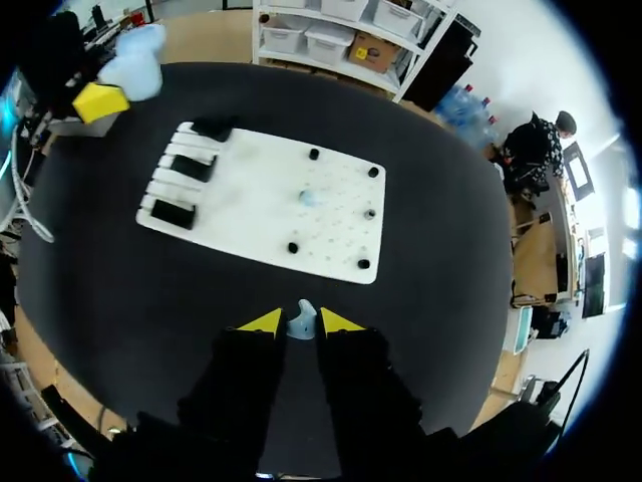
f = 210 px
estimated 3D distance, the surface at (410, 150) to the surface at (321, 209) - 7.6 inches
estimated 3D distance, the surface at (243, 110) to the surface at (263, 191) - 5.7 inches
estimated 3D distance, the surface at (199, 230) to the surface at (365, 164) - 8.7 inches
